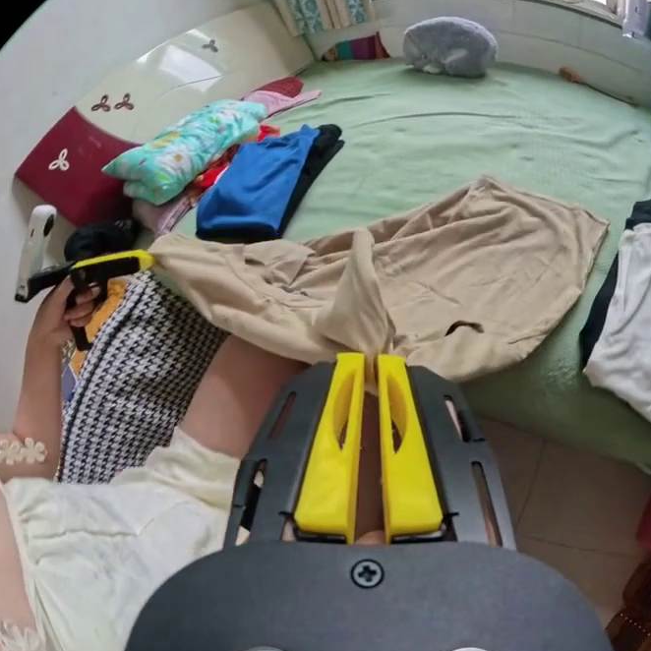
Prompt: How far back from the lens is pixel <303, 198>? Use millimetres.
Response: 579 mm

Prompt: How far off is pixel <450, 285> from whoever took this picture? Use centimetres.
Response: 35.5 cm

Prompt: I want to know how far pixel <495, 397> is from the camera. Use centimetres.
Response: 30.0 cm

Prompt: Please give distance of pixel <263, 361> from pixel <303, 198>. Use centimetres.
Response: 39.1 cm

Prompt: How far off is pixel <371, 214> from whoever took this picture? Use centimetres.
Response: 48.4 cm

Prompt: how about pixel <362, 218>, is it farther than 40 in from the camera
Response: No

